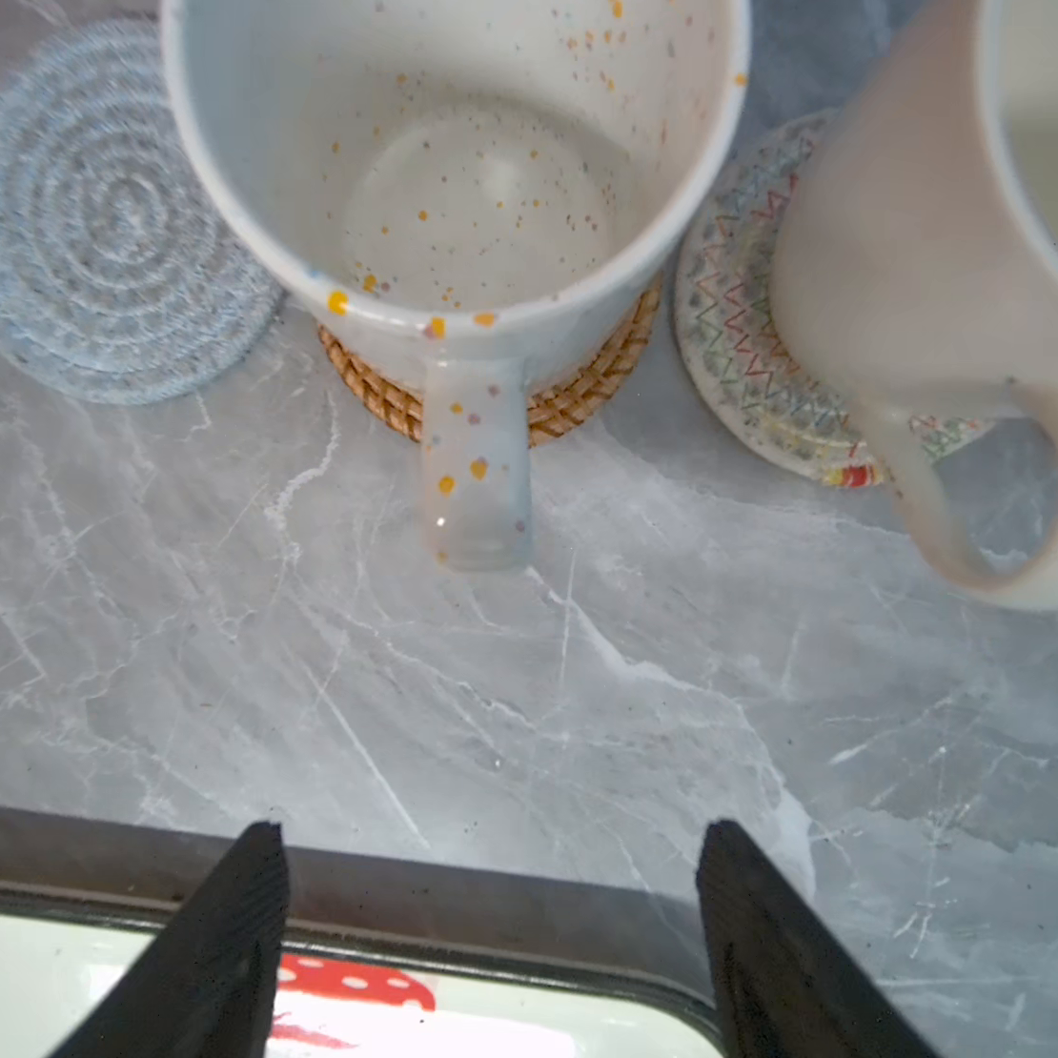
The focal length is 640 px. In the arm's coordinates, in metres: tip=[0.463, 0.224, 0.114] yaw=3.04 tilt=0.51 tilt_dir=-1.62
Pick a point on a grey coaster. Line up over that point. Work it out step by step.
Grey coaster: pixel (127, 298)
Where the gripper would land: (504, 684)
Offset right in the image ≈ -0.111 m
Offset up in the image ≈ 0.107 m
Image right, in the arm's axes = (cos(yaw), sin(yaw)) = (cos(3.04), sin(3.04)) = (-0.995, 0.101)
Image up, in the arm's axes = (-sin(yaw), cos(yaw)) = (-0.101, -0.995)
Move = offset right × image right + offset up × image up = -0.111 × (-0.995, 0.101) + 0.107 × (-0.101, -0.995) = (0.100, -0.118) m
Goal = tip + move = (0.463, 0.224) + (0.100, -0.118) = (0.563, 0.106) m
Distance to move = √(0.100² + (-0.118)²) = 0.155 m
Already lined up (within 0.02 m)? 0.155 ≥ 0.02, so no
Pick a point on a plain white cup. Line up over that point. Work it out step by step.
Plain white cup: pixel (1042, 274)
Where the gripper would land: (504, 684)
Offset right in the image ≈ 0.076 m
Offset up in the image ≈ 0.077 m
Image right, in the arm's axes = (cos(yaw), sin(yaw)) = (cos(3.04), sin(3.04)) = (-0.995, 0.101)
Image up, in the arm's axes = (-sin(yaw), cos(yaw)) = (-0.101, -0.995)
Move = offset right × image right + offset up × image up = 0.076 × (-0.995, 0.101) + 0.077 × (-0.101, -0.995) = (-0.083, -0.069) m
Goal = tip + move = (0.463, 0.224) + (-0.083, -0.069) = (0.380, 0.155) m
Distance to move = √((-0.083)² + (-0.069)²) = 0.108 m
Already lined up (within 0.02 m)? 0.108 ≥ 0.02, so no
